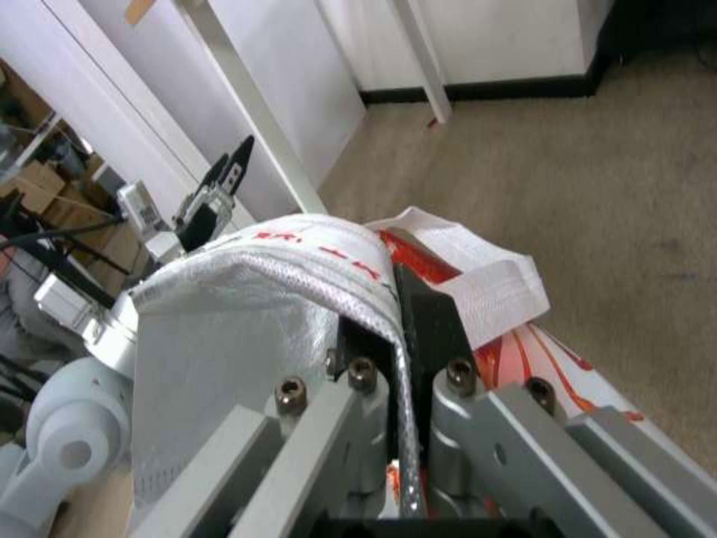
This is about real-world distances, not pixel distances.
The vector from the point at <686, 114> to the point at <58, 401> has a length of 44.3 inches.
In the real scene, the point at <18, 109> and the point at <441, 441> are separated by 175.1 inches, point to point.
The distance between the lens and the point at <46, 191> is 103.3 inches.
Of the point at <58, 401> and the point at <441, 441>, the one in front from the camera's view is the point at <441, 441>.
